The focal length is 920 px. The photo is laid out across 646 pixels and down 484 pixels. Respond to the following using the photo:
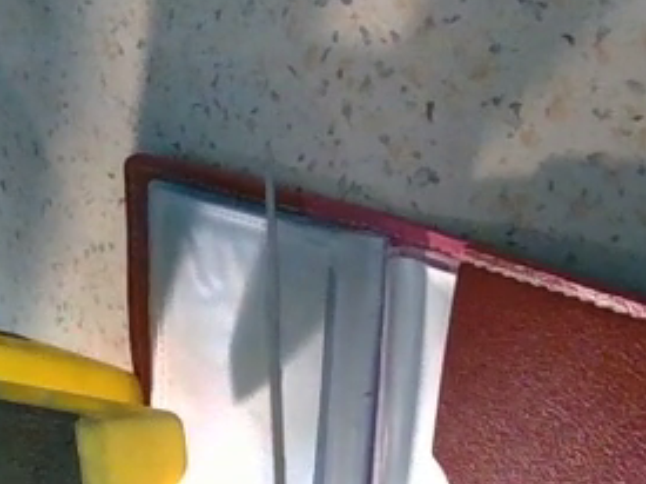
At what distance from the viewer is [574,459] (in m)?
0.15

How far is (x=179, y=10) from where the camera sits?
21.5 centimetres

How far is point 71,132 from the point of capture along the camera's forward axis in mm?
257

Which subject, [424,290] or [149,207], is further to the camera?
[149,207]

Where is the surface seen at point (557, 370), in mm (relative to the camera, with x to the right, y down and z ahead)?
(39, 21, 153)

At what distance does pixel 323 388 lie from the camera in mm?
188

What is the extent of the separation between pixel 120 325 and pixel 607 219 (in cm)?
14.9

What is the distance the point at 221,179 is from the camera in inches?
8.31

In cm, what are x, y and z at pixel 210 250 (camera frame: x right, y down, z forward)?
(-2.5, 0.2, 20.2)

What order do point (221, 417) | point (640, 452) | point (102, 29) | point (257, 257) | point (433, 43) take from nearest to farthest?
point (640, 452) < point (433, 43) < point (257, 257) < point (221, 417) < point (102, 29)

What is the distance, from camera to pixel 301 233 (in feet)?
0.61

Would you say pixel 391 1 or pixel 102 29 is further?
pixel 102 29

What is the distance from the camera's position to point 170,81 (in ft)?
0.73

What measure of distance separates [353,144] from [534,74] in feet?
0.14

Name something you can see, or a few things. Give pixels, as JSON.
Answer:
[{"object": "thin credit card", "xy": [276, 407]}]

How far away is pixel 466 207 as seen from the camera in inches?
6.62

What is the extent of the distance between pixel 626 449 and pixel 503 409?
23 millimetres

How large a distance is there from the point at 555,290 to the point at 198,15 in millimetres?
106
